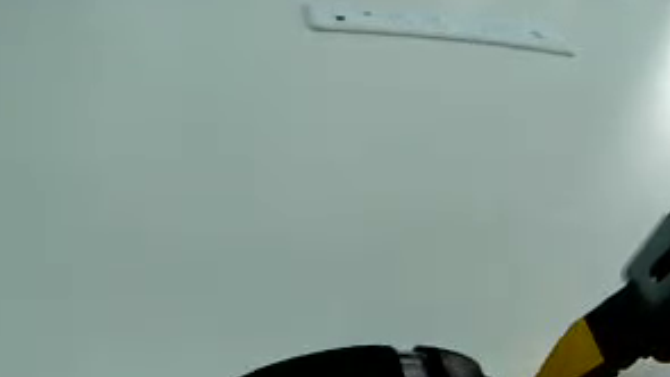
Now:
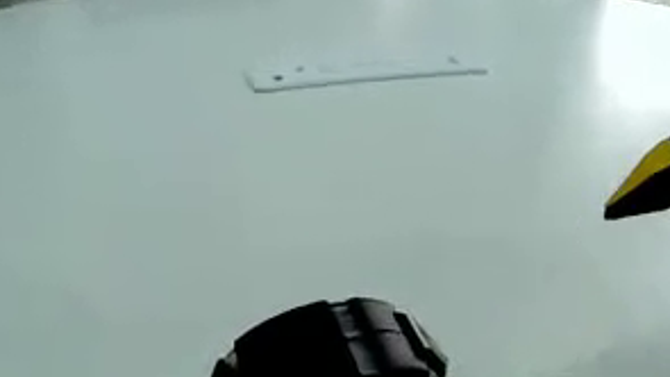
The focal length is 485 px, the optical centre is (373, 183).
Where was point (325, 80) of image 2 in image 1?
[387, 30]
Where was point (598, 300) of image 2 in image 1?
hidden
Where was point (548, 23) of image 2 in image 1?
[624, 20]
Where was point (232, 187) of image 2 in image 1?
[257, 129]
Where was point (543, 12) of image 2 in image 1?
[621, 7]
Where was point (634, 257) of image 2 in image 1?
out of view
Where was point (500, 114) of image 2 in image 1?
[574, 102]
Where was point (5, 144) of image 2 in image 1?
[21, 48]
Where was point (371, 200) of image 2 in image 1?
[416, 172]
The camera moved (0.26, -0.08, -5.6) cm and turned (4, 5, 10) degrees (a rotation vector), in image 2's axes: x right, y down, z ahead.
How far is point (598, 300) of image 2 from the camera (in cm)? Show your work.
In image 1: hidden, so can't triangulate
Depth by eye: about 28.4 cm
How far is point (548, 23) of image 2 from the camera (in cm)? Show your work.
In image 1: (624, 20)
Lens distortion: too large to triangulate
Depth by eye: about 85.1 cm
